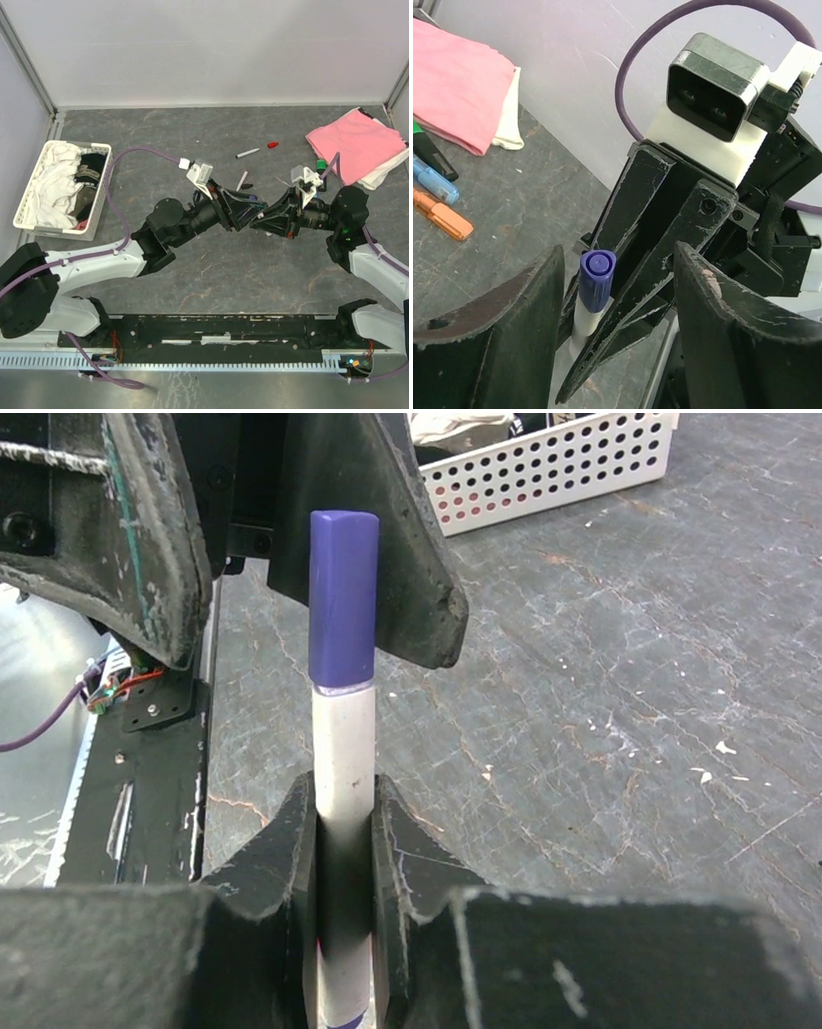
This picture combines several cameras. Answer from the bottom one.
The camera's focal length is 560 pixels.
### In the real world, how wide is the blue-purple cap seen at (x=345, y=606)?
1.2 centimetres.

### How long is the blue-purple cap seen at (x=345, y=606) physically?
3.1 centimetres.

